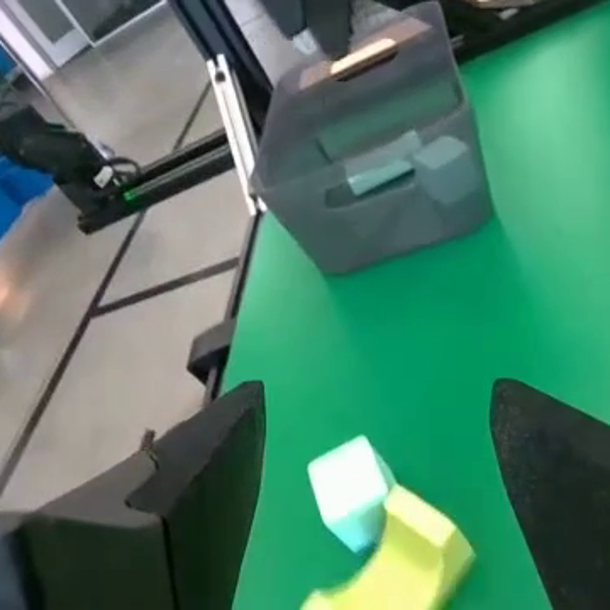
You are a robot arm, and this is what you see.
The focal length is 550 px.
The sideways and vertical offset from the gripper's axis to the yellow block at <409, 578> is 2.2 cm right and 11.2 cm down.
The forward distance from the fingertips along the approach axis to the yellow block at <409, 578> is 6.1 cm.
